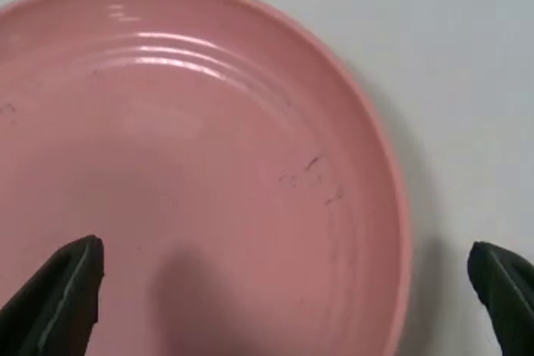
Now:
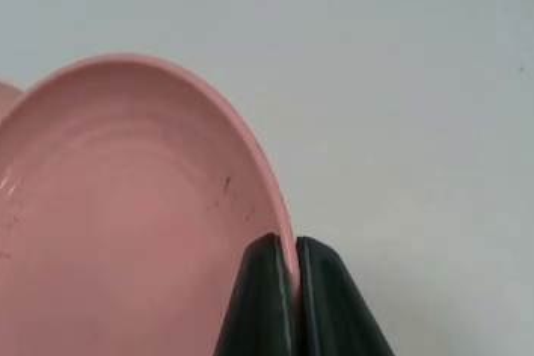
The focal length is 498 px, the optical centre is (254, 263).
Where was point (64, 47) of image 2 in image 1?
out of view
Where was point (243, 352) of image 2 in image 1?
on the gripper
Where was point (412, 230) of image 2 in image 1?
[495, 183]
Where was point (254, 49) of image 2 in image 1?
out of view
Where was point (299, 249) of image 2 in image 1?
on the gripper
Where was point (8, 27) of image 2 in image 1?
out of view
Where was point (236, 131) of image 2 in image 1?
moved
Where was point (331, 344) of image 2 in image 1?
on the gripper
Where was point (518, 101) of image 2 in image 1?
out of view
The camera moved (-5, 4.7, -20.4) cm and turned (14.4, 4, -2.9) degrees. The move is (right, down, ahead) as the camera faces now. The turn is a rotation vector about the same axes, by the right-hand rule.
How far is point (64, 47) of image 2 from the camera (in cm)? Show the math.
Match in image 1: out of view, so can't triangulate
Depth ≈ 52.3 cm
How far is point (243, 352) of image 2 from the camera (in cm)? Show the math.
Match in image 1: it moves with the camera, so can't triangulate
Depth ≈ 9.3 cm
